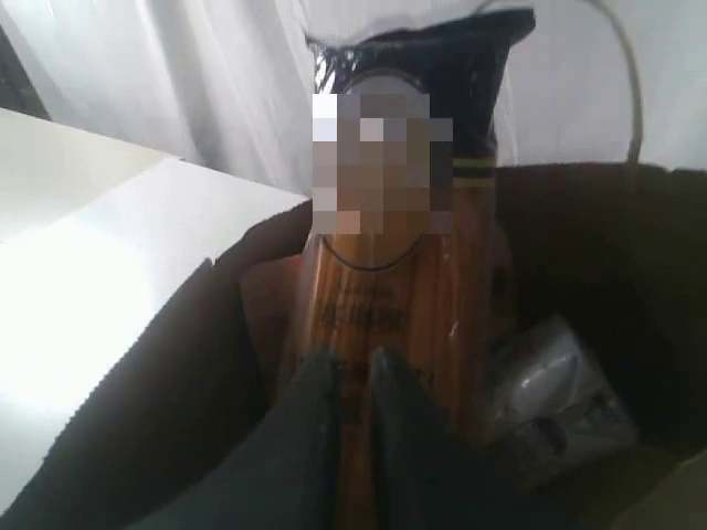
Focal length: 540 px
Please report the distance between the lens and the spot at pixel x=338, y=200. About 21.6 centimetres.
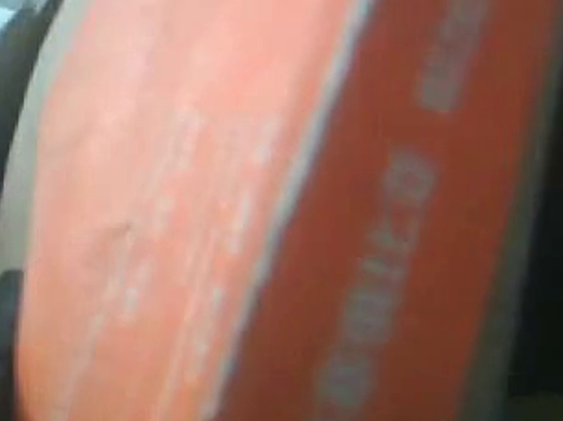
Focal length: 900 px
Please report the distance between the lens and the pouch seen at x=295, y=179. About 6.1 centimetres.
